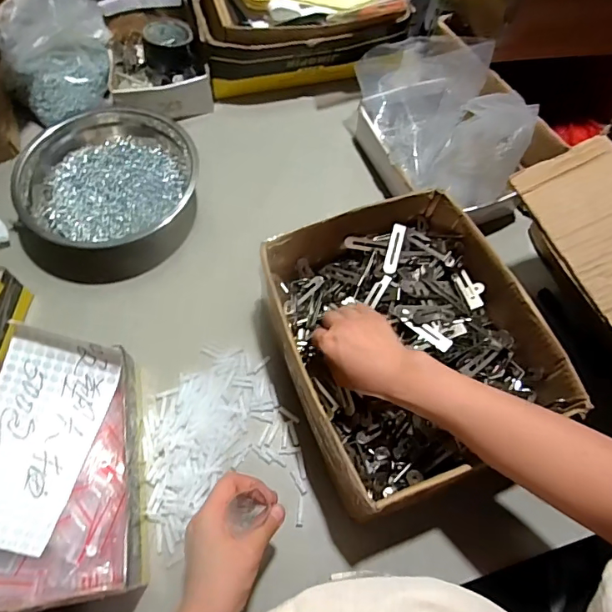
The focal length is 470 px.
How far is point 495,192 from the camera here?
65.2 cm

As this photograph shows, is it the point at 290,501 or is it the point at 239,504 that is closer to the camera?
the point at 239,504

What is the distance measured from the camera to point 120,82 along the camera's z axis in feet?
2.573

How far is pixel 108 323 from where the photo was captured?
612mm

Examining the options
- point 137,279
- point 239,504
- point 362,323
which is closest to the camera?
point 239,504

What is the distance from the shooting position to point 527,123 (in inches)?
23.03

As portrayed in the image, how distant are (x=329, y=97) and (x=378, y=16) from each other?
144mm

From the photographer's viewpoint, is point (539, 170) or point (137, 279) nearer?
point (539, 170)

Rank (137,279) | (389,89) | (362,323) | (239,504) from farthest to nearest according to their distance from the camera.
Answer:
1. (389,89)
2. (137,279)
3. (362,323)
4. (239,504)

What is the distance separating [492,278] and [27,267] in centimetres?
61.8

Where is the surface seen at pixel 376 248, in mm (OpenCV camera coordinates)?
(89, -73, 598)

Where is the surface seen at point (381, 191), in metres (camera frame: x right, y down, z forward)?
(0.113, -0.173, 0.715)

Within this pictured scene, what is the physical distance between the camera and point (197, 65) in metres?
0.785

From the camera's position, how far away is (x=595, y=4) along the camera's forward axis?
61.1cm

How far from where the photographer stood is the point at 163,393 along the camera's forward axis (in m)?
0.568

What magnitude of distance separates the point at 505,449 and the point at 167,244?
507 mm

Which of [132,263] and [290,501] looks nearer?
[290,501]

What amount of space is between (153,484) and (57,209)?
40.6cm

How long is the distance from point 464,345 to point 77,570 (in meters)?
0.479

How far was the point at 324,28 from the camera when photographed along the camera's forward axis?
715 mm

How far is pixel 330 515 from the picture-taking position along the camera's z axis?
0.517 meters

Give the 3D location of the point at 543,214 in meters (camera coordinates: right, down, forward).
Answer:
(0.260, -0.100, 0.523)

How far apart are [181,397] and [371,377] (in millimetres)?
243
